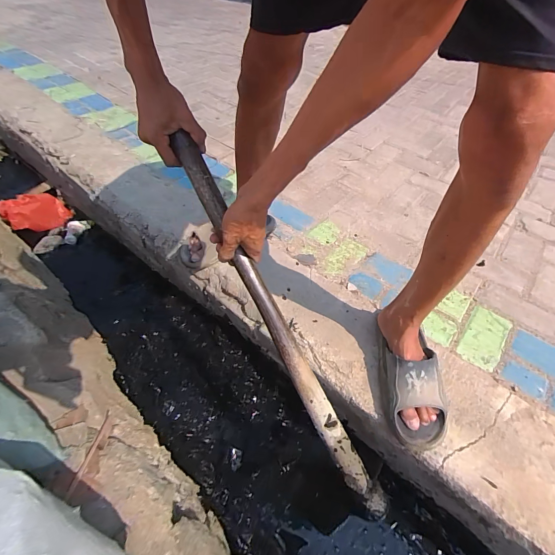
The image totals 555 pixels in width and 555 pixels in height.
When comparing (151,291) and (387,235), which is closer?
(387,235)

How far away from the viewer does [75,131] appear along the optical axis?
1411 millimetres

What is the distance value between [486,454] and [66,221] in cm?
171.4

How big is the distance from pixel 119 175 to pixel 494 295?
1361 millimetres

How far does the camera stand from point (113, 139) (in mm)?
1399

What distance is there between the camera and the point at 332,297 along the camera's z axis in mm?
853

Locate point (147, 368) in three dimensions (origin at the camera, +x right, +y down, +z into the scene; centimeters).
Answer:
(-38.5, 26.8, 101.5)

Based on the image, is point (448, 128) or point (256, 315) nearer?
point (256, 315)

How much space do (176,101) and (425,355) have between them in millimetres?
673

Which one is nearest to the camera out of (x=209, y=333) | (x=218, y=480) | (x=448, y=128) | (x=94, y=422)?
(x=94, y=422)

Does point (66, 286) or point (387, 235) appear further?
point (66, 286)

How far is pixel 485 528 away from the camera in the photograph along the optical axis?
2.023 ft

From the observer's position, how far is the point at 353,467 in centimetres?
54.0

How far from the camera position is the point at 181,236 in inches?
39.95

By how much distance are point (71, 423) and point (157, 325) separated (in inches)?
25.54

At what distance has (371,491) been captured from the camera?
53.7 centimetres

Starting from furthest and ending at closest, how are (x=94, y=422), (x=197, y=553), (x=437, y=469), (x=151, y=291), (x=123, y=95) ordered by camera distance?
1. (x=123, y=95)
2. (x=151, y=291)
3. (x=437, y=469)
4. (x=94, y=422)
5. (x=197, y=553)

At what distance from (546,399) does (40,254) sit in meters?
1.74

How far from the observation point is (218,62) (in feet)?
6.46

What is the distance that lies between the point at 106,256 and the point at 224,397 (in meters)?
0.79

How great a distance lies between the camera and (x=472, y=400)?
2.168 feet

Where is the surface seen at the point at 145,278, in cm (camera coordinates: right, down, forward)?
(-49.6, -0.5, 126.7)

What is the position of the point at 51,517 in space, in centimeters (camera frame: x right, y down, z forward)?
(-18.1, 19.3, 28.7)
